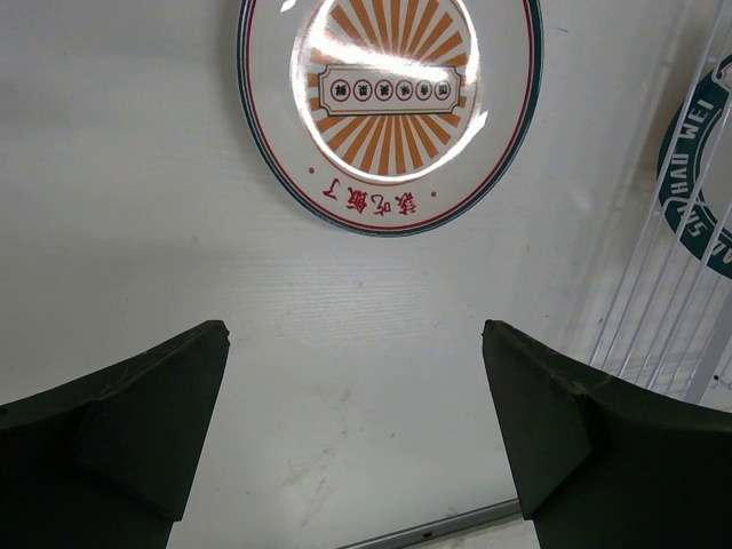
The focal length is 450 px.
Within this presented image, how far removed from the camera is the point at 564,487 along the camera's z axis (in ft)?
0.287

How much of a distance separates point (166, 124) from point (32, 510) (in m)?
0.193

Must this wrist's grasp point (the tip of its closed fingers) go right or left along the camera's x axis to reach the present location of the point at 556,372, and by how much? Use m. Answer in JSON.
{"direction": "right", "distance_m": 0.046}

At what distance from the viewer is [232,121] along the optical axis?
22.7 cm

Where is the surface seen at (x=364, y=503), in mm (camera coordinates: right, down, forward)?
(-4, 189, 378)

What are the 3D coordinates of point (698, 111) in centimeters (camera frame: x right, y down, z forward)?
(24.1, -12.4, 32.4)

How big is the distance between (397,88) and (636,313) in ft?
1.090

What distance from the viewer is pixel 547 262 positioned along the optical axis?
0.355 metres

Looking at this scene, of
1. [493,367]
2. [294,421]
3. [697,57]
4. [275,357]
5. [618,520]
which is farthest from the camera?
[697,57]

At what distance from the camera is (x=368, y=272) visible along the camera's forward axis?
29.3 cm

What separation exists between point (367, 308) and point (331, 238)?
0.189ft

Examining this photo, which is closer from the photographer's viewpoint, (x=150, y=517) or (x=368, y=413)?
(x=150, y=517)

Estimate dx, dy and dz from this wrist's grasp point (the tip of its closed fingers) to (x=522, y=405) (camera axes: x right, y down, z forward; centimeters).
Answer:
(4.4, 1.5, -3.9)

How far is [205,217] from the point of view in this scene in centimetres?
24.0

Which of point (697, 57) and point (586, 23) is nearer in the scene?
point (586, 23)

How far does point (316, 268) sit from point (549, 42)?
0.675 feet

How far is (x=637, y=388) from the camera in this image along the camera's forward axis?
0.282 feet

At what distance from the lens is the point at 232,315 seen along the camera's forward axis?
0.268 metres

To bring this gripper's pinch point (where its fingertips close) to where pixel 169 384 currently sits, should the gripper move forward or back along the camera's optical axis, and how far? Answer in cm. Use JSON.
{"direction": "back", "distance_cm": 4.2}

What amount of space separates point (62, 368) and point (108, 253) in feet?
0.233

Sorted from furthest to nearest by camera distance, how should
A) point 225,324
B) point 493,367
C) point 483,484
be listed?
point 483,484
point 225,324
point 493,367

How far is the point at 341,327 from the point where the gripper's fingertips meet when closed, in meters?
0.153

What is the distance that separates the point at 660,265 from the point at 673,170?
111 millimetres

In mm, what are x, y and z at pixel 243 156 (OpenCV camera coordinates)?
(-67, -66, 236)

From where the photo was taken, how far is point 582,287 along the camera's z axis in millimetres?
384

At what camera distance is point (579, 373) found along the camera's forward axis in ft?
0.313
